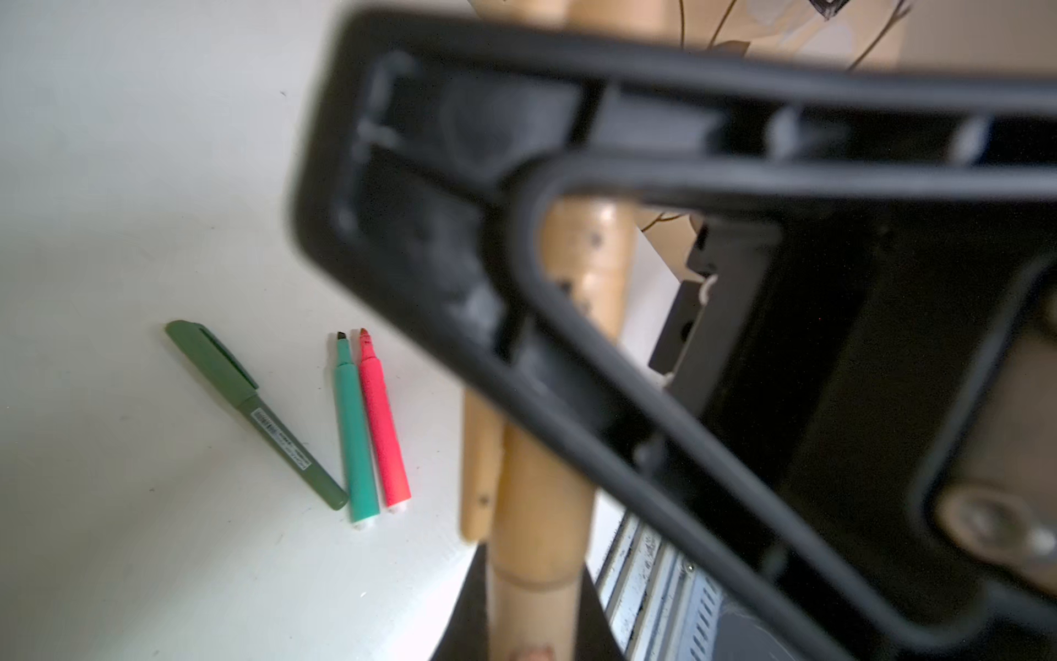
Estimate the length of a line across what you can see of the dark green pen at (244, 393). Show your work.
Real size ≈ 13.8 cm
Endpoints: (176, 320), (346, 503)
Size in the image = √((346 − 176)² + (503 − 320)²) = 250 px
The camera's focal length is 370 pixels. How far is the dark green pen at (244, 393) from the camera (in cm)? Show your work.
Depth = focal length × real size ÷ size in the image = 370 × 13.8 ÷ 250 = 20.4 cm
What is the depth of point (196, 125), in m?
0.276
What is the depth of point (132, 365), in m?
0.199
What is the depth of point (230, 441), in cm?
20.7
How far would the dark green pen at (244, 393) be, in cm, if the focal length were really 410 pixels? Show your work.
Depth = focal length × real size ÷ size in the image = 410 × 13.8 ÷ 250 = 22.6 cm
